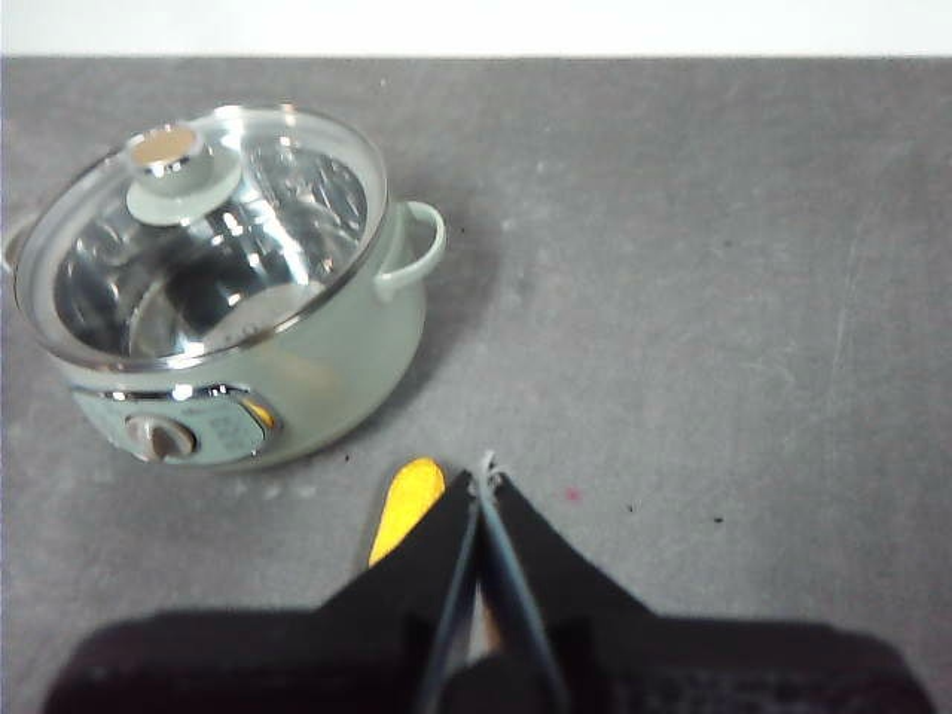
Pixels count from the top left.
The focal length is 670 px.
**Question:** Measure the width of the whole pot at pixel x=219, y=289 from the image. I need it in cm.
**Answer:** approx. 24.5 centimeters

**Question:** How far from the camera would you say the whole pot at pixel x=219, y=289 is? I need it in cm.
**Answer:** approx. 53.0 centimeters

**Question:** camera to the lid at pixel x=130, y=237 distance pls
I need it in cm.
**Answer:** approx. 48.7 centimeters

